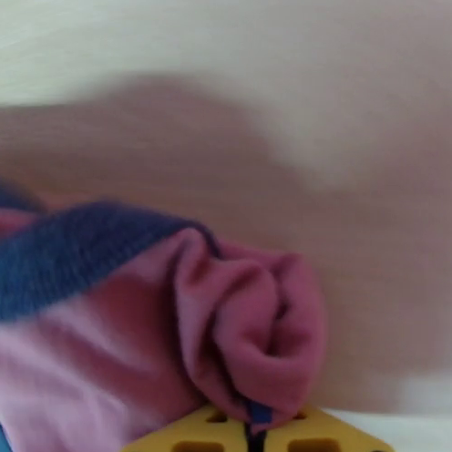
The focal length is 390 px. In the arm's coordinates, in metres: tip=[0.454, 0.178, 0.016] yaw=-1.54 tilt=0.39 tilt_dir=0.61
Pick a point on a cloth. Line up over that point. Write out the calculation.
Cloth: at (80, 325)
Going straight down, the gripper lands at: (265, 394)
Offset right in the image ≈ -0.045 m
Offset up in the image ≈ 0.021 m
Image right, in the arm's axes = (cos(yaw), sin(yaw)) = (cos(-1.54), sin(-1.54)) = (0.031, -1.000)
Image up, in the arm's axes = (-sin(yaw), cos(yaw)) = (1.000, 0.031)
Move = offset right × image right + offset up × image up = -0.045 × (0.031, -1.000) + 0.021 × (1.000, 0.031) = (0.020, 0.046) m
New position = tip + move = (0.454, 0.178) + (0.020, 0.046) = (0.474, 0.224) m
Distance to move = √(0.020² + 0.046²) = 0.050 m
Lined up before the move (within 0.02 m)? 0.050 ≥ 0.02, so no
